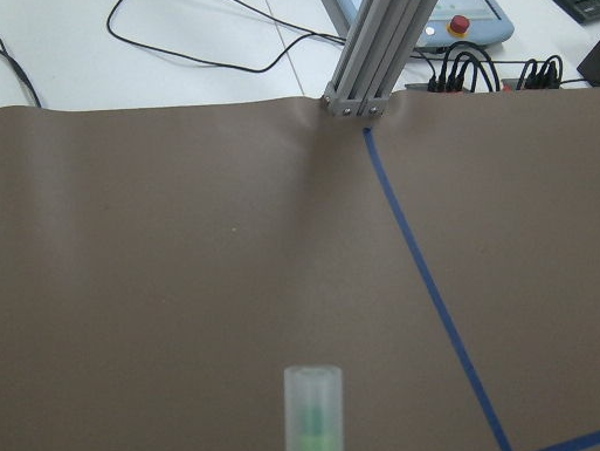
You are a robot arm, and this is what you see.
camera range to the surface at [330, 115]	59.9 centimeters.
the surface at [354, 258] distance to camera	51.1 centimeters.
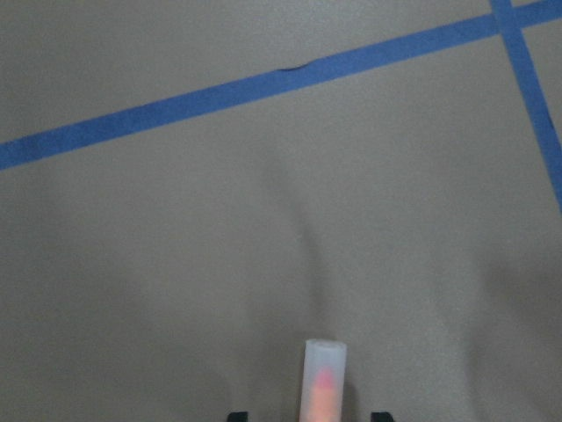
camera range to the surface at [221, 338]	16.2 centimeters.
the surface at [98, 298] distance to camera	15.9 centimeters.
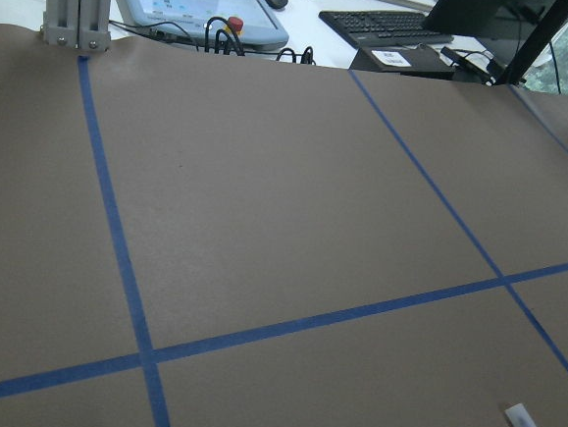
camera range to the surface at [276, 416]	32.4 centimeters.
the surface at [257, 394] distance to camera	32.9 centimeters.
